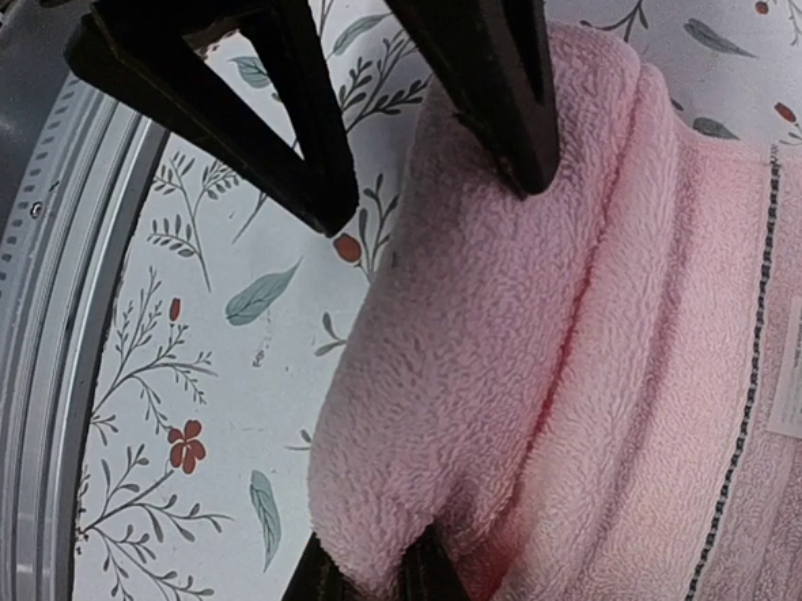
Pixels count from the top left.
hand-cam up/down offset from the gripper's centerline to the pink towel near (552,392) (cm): up 3
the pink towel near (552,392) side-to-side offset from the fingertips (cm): right 4
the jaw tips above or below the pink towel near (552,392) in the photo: below
